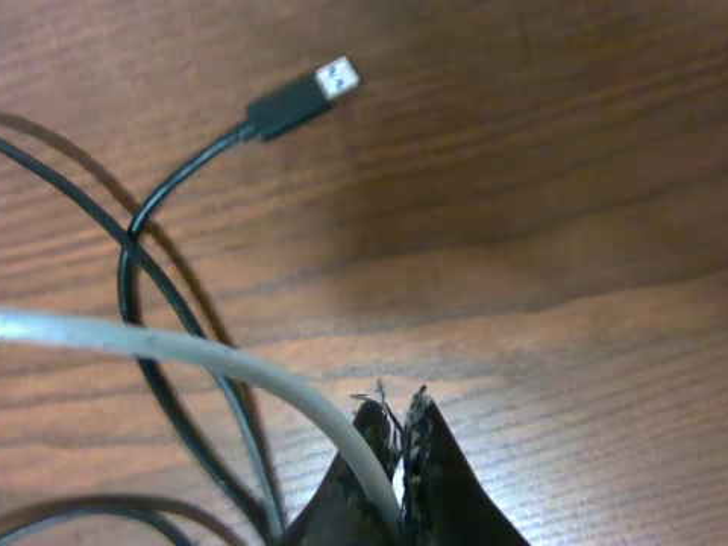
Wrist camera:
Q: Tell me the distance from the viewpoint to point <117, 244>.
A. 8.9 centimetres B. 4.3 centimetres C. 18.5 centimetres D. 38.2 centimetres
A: C. 18.5 centimetres
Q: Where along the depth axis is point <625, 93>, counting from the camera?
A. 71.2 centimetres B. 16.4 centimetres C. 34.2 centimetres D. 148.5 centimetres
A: B. 16.4 centimetres
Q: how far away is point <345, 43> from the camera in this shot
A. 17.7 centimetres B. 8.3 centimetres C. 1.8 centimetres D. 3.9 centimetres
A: A. 17.7 centimetres
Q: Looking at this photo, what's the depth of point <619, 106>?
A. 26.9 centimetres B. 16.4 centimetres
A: B. 16.4 centimetres
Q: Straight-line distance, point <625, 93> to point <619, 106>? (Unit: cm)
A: 0.5 centimetres
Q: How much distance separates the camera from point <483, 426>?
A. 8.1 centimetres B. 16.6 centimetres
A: B. 16.6 centimetres
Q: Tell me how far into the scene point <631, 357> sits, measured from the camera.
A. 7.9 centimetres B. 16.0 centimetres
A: B. 16.0 centimetres
